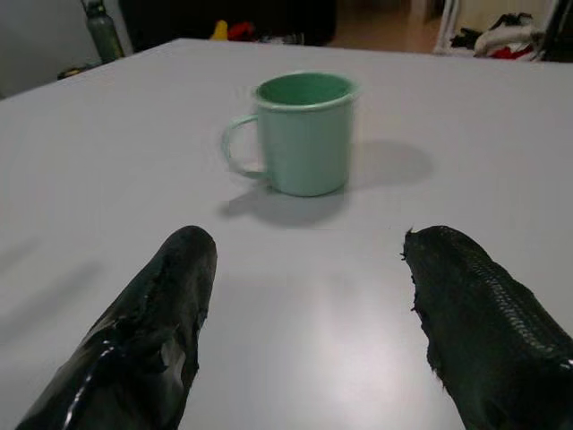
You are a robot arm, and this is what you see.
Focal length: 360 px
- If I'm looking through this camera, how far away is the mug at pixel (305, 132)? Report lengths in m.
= 0.264
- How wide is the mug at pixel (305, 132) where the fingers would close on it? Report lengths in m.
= 0.098
